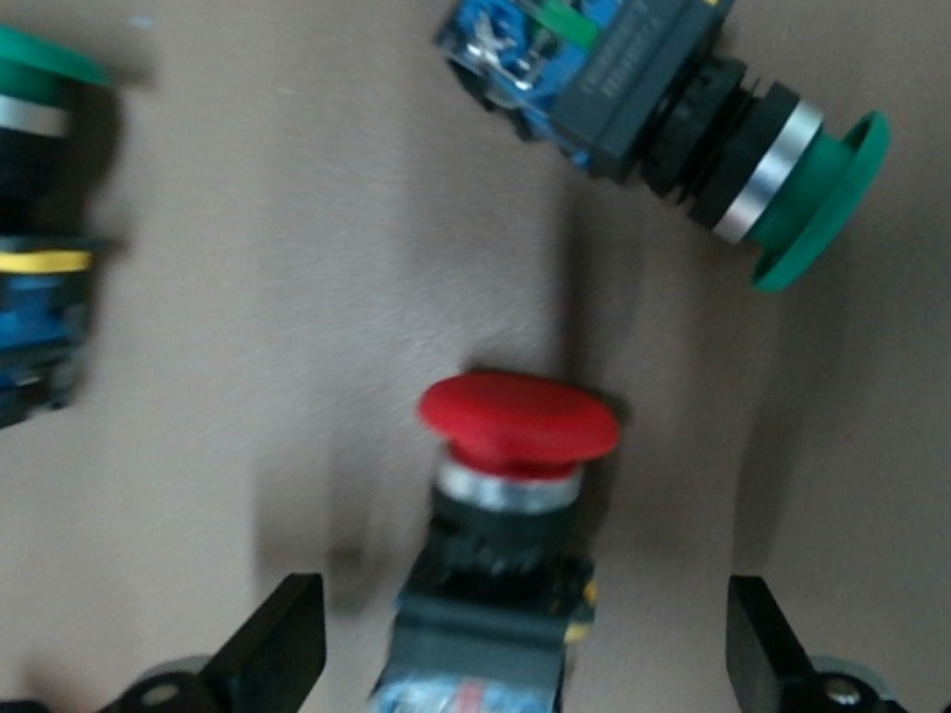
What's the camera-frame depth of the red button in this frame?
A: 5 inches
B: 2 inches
A
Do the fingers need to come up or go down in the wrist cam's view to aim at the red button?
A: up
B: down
A
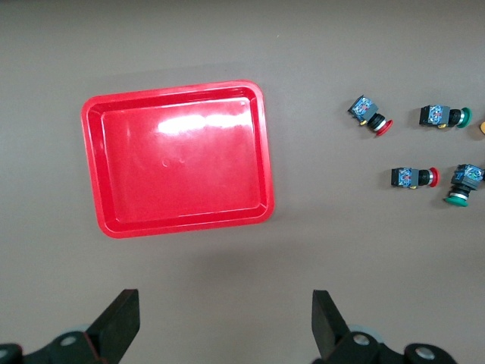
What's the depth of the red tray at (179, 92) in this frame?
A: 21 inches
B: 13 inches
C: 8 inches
A
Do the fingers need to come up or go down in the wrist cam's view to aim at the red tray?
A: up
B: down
A
